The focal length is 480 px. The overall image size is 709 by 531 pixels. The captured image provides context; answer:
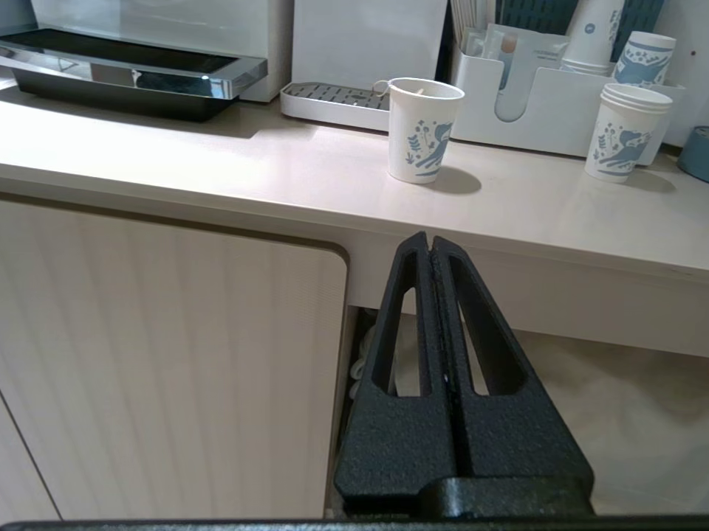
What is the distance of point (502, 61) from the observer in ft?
1.821

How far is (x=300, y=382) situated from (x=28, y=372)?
0.323 m

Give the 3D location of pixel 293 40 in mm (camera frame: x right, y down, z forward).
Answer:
(-78, -295, 637)

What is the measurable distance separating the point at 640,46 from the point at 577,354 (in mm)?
425

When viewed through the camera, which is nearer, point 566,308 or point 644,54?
point 566,308

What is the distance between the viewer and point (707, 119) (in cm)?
64.1

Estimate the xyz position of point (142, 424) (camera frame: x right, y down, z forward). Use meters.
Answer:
(-0.261, 0.197, 0.611)

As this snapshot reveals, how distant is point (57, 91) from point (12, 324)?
0.870ft

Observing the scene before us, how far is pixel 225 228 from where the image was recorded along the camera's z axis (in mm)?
444

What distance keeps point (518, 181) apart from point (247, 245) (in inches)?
11.77

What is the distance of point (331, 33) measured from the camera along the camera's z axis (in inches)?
24.79

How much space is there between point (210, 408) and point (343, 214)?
1.013ft

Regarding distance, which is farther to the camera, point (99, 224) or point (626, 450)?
point (626, 450)

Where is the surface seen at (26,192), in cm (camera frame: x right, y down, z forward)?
(-29.6, -6.6, 45.6)

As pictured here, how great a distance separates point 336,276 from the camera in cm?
44.8

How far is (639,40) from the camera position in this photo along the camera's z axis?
56.0 centimetres

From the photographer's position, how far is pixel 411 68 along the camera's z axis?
64.1cm

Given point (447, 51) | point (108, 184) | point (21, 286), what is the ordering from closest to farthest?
point (108, 184) → point (21, 286) → point (447, 51)

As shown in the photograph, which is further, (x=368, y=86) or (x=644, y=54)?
(x=368, y=86)

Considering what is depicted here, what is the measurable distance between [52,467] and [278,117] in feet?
1.881

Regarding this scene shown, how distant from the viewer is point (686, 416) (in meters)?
0.654

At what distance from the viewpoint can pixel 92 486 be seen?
0.709m

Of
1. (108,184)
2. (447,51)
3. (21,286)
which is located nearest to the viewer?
(108,184)
